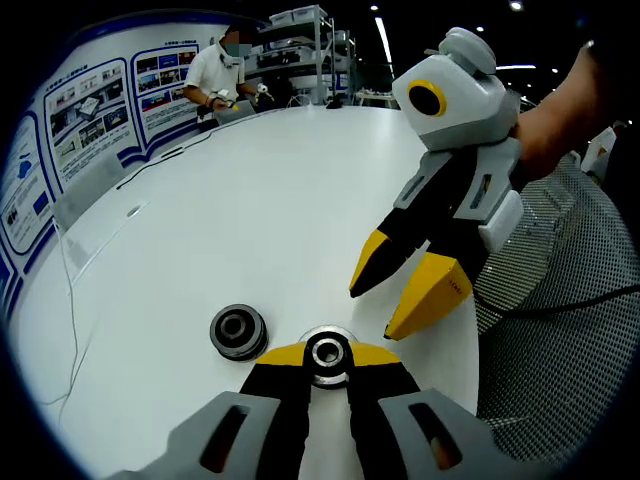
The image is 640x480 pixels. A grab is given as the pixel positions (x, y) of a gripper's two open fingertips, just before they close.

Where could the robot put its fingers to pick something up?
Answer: [[211, 363], [271, 309]]

